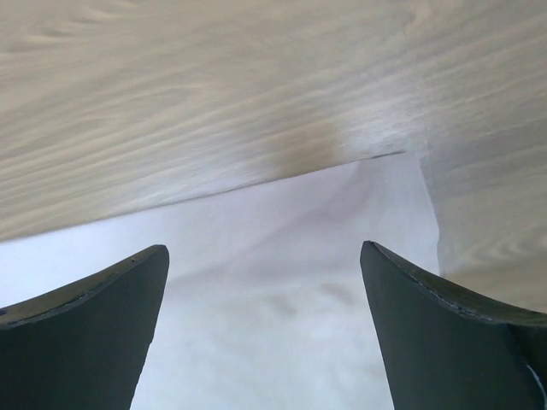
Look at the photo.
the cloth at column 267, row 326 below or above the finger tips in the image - below
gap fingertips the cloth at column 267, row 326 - 0.129 m
